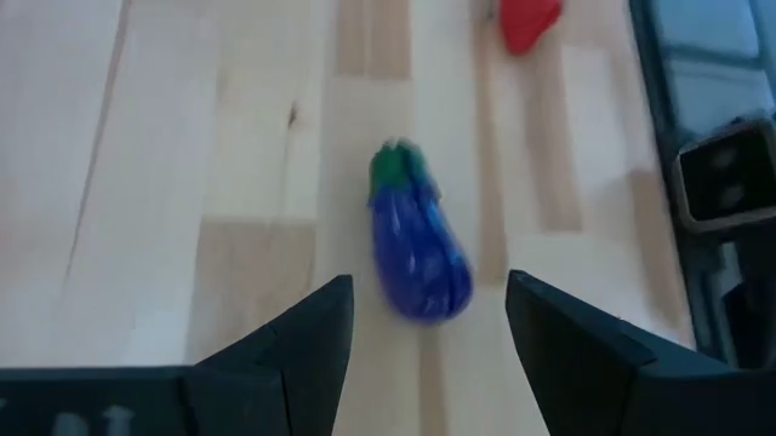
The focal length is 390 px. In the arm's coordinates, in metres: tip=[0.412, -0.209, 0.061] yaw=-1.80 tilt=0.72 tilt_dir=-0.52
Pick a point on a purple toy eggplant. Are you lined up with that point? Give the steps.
Purple toy eggplant: pixel (416, 250)
Spot straight below the gripper: (397, 305)
Gap right in the picture ≈ 0.005 m
Gap up in the picture ≈ 0.019 m
Picture right, in the arm's axes = (cos(yaw), sin(yaw)) = (cos(-1.80), sin(-1.80)) = (-0.227, -0.974)
Picture up, in the arm's axes = (-sin(yaw), cos(yaw)) = (0.974, -0.227)
Move = gap right × picture right + gap up × picture up = 0.005 × (-0.227, -0.974) + 0.019 × (0.974, -0.227) = (0.017, -0.009) m
Target = tip + move = (0.412, -0.209) + (0.017, -0.009) = (0.429, -0.218) m
Distance to move = √(0.017² + (-0.009)²) = 0.019 m
Lined up (within 0.02 m)? 0.019 < 0.02, so yes
